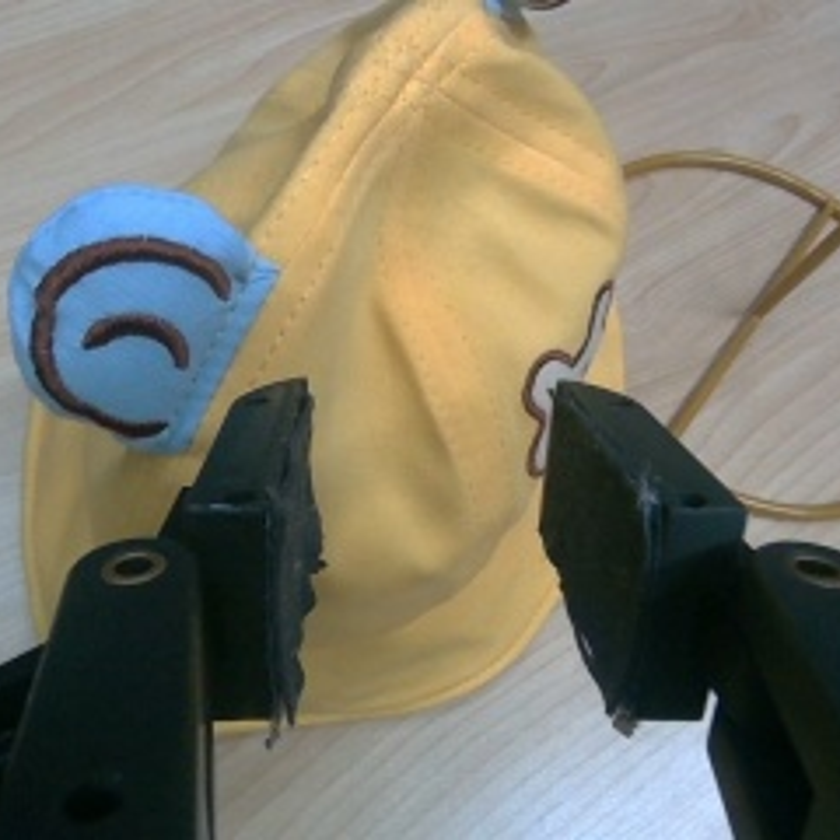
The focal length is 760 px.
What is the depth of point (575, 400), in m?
0.099
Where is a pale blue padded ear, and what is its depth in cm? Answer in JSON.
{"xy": [141, 281], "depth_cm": 11.6}
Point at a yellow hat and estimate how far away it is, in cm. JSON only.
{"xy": [400, 215], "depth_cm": 15.5}
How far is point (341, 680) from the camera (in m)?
0.196
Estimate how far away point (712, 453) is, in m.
0.262
